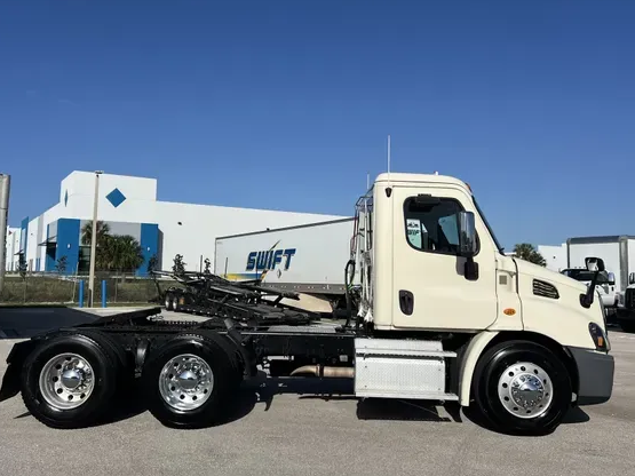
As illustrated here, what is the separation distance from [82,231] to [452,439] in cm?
6429

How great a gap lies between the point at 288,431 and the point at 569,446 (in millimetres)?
2854

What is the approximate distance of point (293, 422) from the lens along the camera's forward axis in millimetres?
6640

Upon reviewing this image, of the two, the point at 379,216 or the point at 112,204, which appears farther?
the point at 112,204

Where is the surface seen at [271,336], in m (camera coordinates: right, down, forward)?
(-0.53, 1.15, 6.81)

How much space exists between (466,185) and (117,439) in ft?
15.1

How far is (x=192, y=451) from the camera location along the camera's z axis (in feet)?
18.0

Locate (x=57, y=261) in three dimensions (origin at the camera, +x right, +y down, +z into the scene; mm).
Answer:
(-28073, 2544, 62879)

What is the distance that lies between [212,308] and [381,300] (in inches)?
622

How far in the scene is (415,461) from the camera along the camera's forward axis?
211 inches

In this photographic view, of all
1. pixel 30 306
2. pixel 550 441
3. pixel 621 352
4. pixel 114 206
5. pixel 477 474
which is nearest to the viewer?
pixel 477 474

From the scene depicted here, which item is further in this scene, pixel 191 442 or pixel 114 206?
pixel 114 206

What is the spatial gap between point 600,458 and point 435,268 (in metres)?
2.40

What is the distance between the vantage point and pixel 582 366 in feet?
20.6

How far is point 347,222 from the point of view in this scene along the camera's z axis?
22.6 metres

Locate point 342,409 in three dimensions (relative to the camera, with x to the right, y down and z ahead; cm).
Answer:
(32, 215, 737)

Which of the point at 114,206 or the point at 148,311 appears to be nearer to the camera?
the point at 148,311

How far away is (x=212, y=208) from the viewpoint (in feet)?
241

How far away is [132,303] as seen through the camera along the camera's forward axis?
3262 centimetres

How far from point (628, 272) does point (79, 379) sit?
2263cm

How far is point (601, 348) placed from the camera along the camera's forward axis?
6.42 metres

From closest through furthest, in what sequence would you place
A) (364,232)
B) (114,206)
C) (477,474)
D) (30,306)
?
(477,474), (364,232), (30,306), (114,206)

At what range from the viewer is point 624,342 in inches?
645
